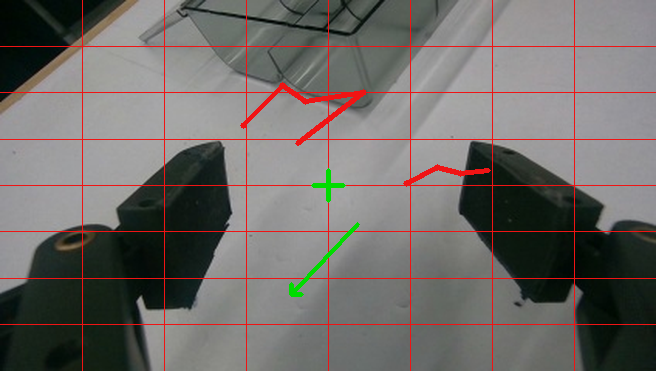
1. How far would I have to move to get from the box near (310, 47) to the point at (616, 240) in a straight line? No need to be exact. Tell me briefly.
About 13cm, straight-line.
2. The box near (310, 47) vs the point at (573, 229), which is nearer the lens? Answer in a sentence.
It's the point at (573, 229).
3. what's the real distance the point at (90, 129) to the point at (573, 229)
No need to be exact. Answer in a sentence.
I get 29cm.
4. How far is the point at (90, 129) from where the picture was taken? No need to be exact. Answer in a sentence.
Its depth is about 24cm.
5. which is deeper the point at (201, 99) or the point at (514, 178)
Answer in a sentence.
The point at (201, 99) sits farther back.
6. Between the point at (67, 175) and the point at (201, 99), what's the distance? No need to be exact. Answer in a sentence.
It comes to 10cm.
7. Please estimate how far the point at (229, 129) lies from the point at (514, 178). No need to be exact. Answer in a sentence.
They're about 15cm apart.
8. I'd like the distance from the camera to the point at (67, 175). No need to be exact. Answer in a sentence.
I'd estimate 22cm.
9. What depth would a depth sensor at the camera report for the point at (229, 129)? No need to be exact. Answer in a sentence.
I'd say 19cm.
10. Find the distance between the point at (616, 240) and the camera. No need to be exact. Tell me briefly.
Depth: 6cm.
